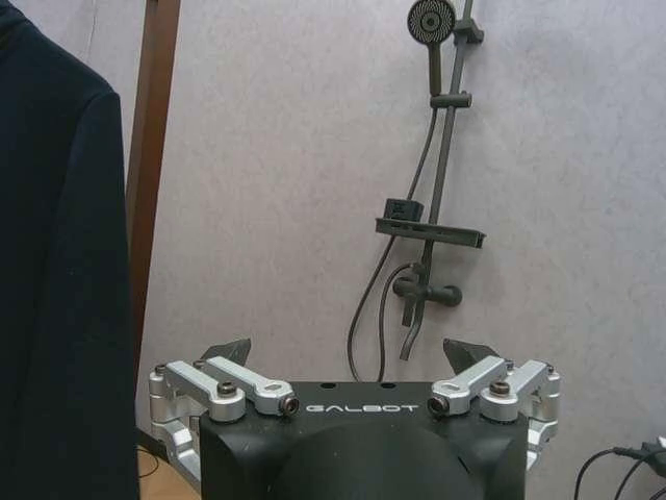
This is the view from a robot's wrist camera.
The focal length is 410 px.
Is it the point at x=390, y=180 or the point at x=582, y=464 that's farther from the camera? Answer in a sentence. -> The farther one is the point at x=390, y=180.
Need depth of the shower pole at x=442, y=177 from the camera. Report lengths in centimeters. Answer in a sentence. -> The depth is 110.3 centimetres.
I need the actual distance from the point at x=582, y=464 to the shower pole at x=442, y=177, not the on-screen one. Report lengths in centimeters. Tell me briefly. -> ~77.1 centimetres
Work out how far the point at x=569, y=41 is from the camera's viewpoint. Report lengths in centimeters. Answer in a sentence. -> The point at x=569, y=41 sits about 100.8 centimetres away.
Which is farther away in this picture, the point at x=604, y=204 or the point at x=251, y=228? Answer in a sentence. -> My answer is the point at x=251, y=228.
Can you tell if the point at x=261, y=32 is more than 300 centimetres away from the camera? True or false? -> False.
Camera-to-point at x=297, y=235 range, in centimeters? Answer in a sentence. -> The camera is 140.7 centimetres from the point at x=297, y=235.
